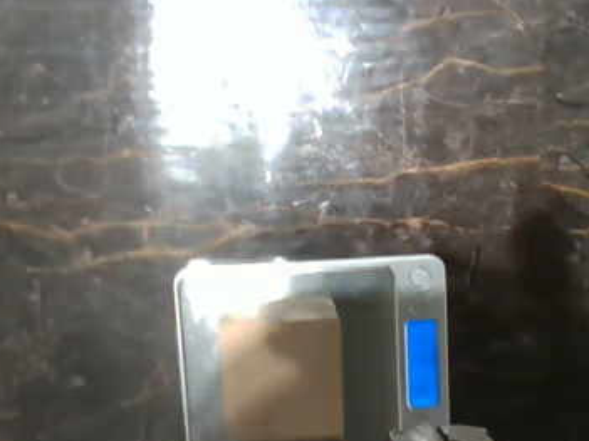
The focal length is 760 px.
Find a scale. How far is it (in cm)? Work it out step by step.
Location: (383, 290)
Edges: (182, 372), (447, 366)
Size in pixels = sqrt((447 - 182)^2 + (372 - 366)^2) = 265 px
Physical size ≈ 12.7 cm
Depth = focal length * physical size / size in pixels = 760 * 12.7 / 265 = 36.4 cm
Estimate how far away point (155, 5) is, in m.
0.34
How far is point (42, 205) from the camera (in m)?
0.35
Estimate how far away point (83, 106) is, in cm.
34.6
